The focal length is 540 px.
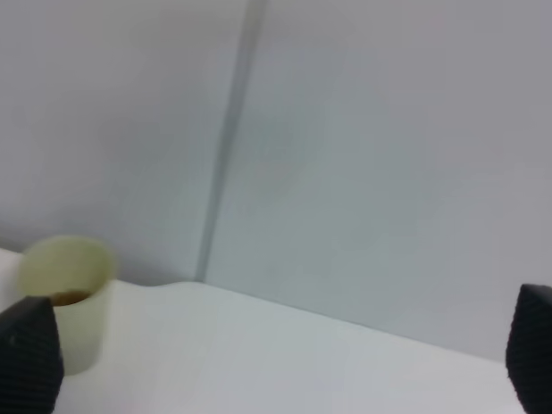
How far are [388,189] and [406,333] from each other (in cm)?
17.9

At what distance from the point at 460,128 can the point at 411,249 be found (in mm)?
126

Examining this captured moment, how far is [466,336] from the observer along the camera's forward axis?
1.775 ft

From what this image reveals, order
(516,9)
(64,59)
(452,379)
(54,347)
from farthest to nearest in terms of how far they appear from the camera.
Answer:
(452,379), (64,59), (516,9), (54,347)

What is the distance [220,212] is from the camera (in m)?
0.499

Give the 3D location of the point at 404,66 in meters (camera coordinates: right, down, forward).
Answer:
(0.092, -0.101, 0.390)

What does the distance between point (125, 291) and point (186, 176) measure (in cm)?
14.1

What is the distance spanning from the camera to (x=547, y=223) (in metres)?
0.447

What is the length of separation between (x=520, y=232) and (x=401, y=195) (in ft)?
0.341

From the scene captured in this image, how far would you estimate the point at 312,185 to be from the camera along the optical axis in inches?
18.24

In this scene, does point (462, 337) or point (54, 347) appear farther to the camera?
point (462, 337)

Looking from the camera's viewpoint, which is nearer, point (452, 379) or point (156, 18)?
point (156, 18)

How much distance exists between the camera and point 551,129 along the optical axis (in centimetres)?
40.0

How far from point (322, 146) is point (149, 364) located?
9.58 inches

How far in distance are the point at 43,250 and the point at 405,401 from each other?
1.123ft

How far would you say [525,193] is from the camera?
43.4 cm

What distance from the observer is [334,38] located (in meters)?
0.387

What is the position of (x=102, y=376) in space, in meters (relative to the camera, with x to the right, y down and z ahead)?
(-0.148, 0.145, 0.461)

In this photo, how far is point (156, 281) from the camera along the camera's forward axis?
0.567m

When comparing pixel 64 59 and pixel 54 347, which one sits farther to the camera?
pixel 64 59

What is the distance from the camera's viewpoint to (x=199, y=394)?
0.465m

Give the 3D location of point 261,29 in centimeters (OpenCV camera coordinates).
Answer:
(-1.1, -12.9, 39.2)

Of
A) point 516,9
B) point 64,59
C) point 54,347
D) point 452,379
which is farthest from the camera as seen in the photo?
point 452,379
